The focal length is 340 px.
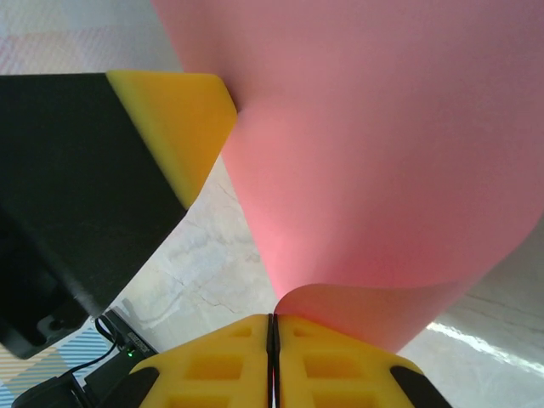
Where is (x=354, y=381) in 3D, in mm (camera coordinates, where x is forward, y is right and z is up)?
(58, 15, -31)

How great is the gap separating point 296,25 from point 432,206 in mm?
54

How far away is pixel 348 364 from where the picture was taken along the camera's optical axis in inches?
2.66

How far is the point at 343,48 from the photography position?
0.07 metres

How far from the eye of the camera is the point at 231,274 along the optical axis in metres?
0.16

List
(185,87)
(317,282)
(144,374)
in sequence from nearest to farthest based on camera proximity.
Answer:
(144,374) < (185,87) < (317,282)

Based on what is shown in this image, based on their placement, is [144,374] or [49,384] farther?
[49,384]

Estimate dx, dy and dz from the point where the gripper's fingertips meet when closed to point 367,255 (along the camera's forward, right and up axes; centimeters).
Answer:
(0.2, 2.7, 2.1)

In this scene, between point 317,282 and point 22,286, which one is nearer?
point 22,286

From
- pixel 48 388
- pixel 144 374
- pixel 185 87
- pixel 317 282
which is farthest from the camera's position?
pixel 48 388

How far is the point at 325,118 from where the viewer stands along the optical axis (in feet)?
0.28

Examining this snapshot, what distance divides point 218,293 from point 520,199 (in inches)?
5.79

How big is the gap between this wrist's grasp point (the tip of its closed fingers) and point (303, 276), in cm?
3.0

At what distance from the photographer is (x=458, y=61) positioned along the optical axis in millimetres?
61

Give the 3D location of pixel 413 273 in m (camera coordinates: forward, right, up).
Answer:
(0.087, 0.038, -0.018)

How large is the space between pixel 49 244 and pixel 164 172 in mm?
28

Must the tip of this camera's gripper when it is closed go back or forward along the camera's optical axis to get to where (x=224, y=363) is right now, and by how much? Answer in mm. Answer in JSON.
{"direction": "back", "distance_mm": 22}

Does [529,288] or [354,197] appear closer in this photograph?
[529,288]

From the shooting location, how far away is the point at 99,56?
6.15 inches

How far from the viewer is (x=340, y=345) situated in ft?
0.23

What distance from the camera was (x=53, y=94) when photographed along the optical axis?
0.212ft

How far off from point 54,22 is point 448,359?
0.23m

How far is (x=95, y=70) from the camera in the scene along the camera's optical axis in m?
0.17

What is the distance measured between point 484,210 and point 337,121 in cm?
3.8

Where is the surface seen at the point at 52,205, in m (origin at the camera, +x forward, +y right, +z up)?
(0.068, -0.044, 0.000)

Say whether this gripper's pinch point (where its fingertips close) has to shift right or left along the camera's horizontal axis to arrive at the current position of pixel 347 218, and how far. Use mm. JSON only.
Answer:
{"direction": "right", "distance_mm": 21}

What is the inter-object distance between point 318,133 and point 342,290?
50 millimetres
